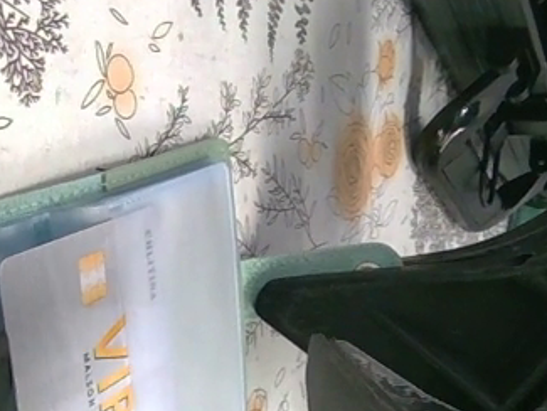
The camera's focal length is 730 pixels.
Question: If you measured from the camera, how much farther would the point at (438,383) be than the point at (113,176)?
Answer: 1.6 in

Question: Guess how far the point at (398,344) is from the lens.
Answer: 8.9 in

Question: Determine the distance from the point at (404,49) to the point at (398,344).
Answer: 7.0 in

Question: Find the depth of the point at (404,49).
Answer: 14.2 in

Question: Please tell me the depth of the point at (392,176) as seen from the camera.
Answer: 14.1 in

